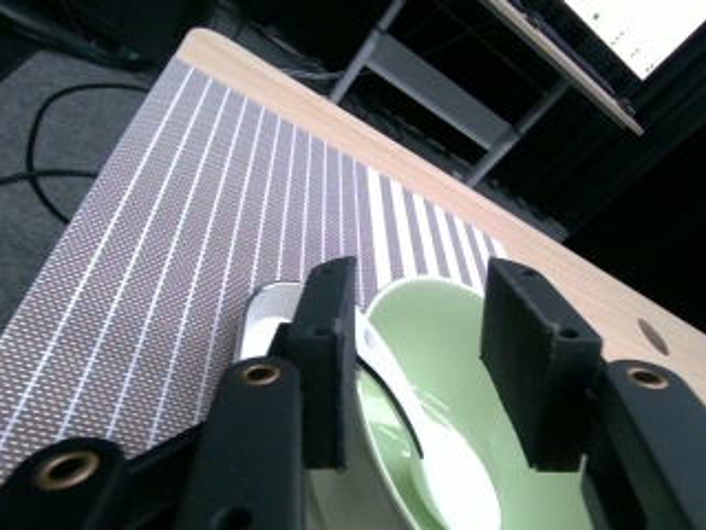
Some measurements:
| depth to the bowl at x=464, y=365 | 21.4 cm |
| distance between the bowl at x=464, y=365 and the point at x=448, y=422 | 2.7 cm |
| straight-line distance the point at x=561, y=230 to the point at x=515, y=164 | 52.3 cm |
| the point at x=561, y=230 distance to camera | 265.8 cm |
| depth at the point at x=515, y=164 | 243.9 cm |
